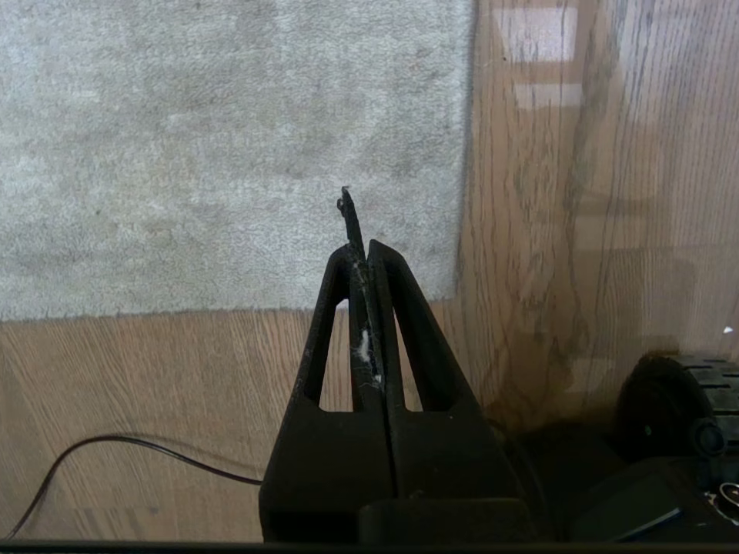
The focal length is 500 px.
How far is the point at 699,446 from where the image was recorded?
452mm

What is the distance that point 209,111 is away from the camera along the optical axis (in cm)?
41.1

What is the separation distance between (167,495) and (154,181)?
39.9 cm

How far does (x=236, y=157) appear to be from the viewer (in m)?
0.428

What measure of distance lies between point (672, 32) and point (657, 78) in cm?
3.4

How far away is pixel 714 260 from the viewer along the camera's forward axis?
51.0 centimetres

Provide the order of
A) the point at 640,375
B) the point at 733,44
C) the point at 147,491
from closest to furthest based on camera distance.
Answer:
the point at 733,44, the point at 640,375, the point at 147,491

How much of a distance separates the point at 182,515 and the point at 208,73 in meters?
0.528

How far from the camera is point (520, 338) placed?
0.533m

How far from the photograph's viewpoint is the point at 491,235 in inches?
19.13

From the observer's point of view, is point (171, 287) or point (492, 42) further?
point (171, 287)

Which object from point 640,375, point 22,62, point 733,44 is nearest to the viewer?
point 22,62

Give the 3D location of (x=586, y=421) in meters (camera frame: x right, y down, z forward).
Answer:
(0.243, 0.164, 0.583)

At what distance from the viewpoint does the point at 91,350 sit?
0.507 metres

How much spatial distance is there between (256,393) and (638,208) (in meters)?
0.422

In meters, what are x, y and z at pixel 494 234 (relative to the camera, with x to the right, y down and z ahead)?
(0.116, -0.040, 0.485)

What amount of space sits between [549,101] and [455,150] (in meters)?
0.088

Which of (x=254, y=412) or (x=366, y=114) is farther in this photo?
(x=254, y=412)

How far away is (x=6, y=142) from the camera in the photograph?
0.410m

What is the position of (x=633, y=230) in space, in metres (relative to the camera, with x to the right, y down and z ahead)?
(0.246, -0.044, 0.491)

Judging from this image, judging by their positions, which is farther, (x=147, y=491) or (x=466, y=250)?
(x=147, y=491)

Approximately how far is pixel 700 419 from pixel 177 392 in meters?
0.504

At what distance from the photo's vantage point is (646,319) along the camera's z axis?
0.532 metres
